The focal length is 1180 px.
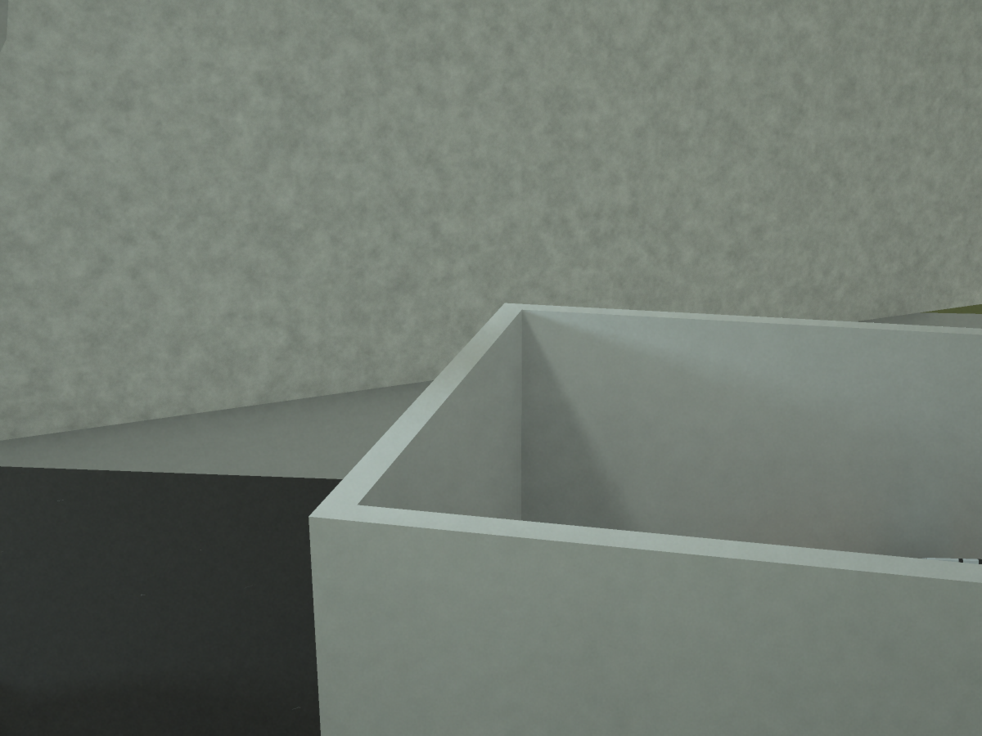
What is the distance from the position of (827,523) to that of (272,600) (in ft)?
1.210

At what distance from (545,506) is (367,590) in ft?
0.991

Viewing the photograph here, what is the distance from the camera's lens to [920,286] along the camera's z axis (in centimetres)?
510.6

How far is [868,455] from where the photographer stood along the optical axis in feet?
2.102

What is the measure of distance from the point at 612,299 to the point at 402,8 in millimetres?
1343

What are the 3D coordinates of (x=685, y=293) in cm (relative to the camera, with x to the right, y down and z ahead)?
(76.0, -29.3, 461.3)

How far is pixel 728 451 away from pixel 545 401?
0.350 ft

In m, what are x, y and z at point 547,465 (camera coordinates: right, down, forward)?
(0.033, 0.057, 0.687)

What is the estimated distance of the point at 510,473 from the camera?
660 mm

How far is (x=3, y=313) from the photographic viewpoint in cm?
360.4

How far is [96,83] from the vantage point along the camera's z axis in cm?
353.4

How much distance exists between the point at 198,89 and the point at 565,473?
3.256 meters

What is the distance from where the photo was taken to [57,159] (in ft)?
11.639

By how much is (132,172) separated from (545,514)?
10.621ft

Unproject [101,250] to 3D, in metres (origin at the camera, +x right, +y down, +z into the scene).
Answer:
(-1.214, -0.365, 3.671)

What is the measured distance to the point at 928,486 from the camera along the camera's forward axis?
638 mm

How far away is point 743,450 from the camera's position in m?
0.656

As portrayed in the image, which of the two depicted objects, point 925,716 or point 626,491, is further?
point 626,491

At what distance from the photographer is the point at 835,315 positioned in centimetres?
495.6
